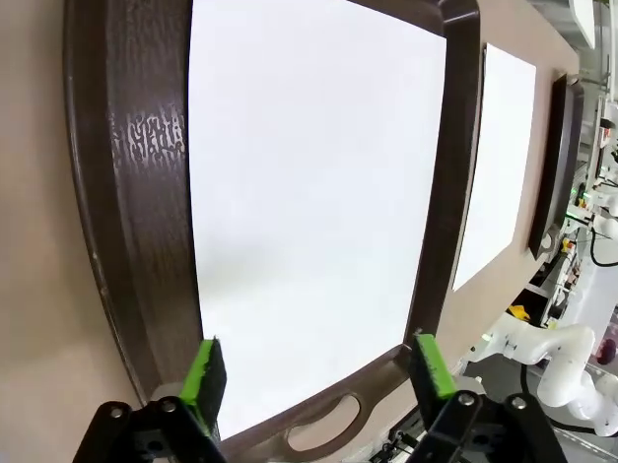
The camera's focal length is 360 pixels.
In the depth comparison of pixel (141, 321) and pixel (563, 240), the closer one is pixel (141, 321).
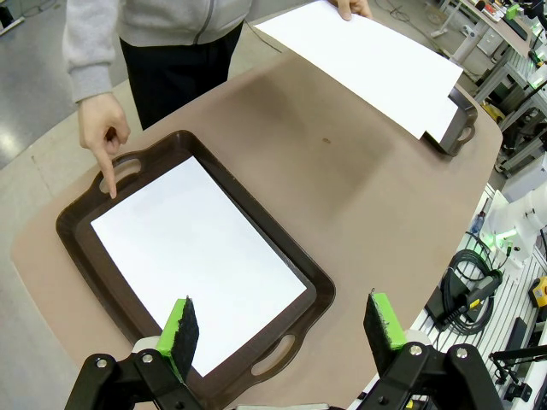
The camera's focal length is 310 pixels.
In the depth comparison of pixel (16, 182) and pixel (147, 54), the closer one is pixel (147, 54).
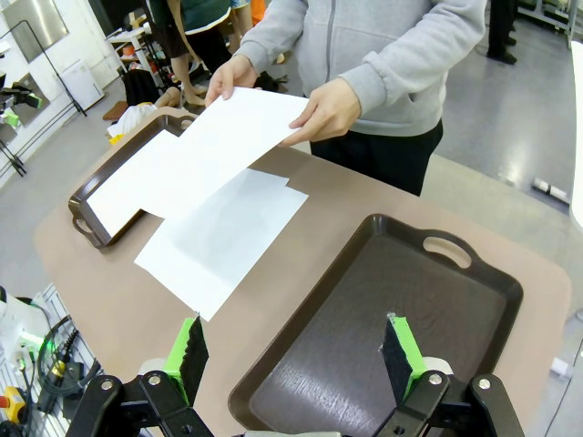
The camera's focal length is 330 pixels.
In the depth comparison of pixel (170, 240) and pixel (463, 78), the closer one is pixel (170, 240).
